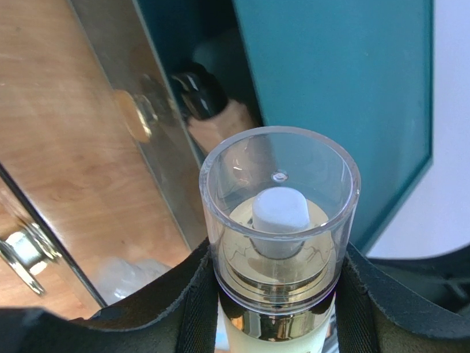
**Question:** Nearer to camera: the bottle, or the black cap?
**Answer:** The bottle.

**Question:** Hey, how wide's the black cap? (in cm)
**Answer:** About 2.5cm.

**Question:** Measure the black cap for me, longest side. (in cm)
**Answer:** About 3.6cm.

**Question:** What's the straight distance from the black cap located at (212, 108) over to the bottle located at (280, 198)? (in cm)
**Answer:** About 14.3cm.

